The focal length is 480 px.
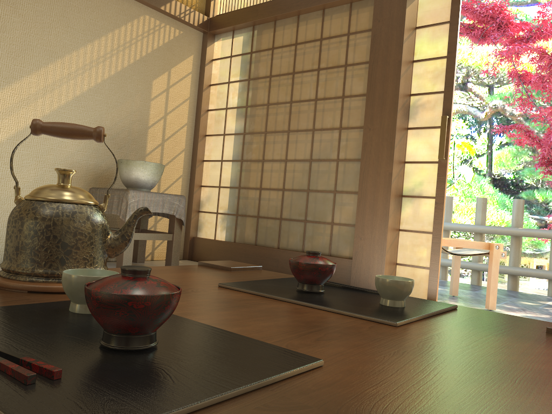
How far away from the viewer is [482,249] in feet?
12.7

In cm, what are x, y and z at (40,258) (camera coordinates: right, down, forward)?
(-39, 9, 79)

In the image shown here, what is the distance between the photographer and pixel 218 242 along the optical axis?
443cm

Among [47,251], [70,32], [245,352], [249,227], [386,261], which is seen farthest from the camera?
[249,227]

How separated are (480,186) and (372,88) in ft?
20.0

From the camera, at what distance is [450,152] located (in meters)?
8.98

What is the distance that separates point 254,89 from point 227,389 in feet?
13.6

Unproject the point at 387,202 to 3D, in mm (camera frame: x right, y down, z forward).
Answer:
(788, -32, 3368)

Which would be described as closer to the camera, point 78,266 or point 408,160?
point 78,266

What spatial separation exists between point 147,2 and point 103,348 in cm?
419

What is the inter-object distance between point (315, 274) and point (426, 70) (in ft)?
9.63

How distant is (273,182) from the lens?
163 inches

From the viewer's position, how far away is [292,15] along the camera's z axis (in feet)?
13.5

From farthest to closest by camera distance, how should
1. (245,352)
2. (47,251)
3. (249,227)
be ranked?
(249,227) → (47,251) → (245,352)

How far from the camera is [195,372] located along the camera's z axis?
0.44 meters

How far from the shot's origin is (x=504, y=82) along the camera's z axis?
8708mm

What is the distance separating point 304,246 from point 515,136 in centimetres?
429

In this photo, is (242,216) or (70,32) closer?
(70,32)

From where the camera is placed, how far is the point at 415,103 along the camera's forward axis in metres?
3.51

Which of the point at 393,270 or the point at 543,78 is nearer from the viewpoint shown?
the point at 393,270

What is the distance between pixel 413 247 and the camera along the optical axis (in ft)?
11.3

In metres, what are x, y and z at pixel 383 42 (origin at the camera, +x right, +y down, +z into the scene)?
(0.78, -1.19, 3.48)

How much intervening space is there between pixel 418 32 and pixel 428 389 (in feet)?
11.5
